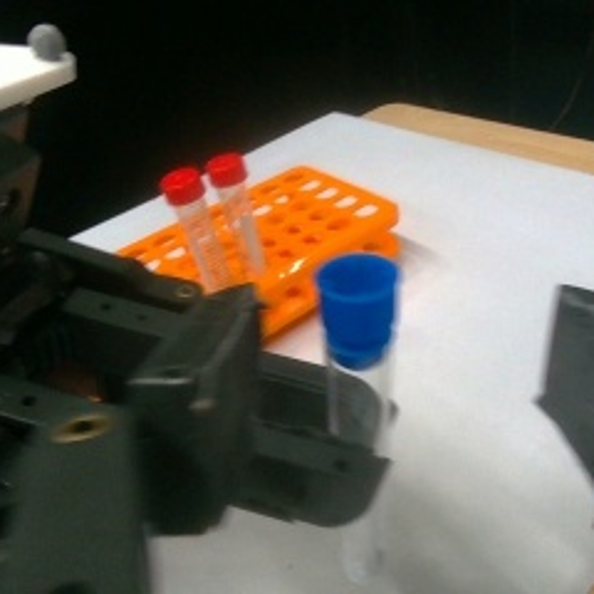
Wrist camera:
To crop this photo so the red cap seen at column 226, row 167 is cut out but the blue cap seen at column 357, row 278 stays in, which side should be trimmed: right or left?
Left

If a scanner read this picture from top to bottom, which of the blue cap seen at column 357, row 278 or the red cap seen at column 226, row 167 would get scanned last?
The blue cap

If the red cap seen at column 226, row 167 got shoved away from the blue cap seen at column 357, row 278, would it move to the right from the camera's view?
No

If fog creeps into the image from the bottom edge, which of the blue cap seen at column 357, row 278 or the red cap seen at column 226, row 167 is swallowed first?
The blue cap

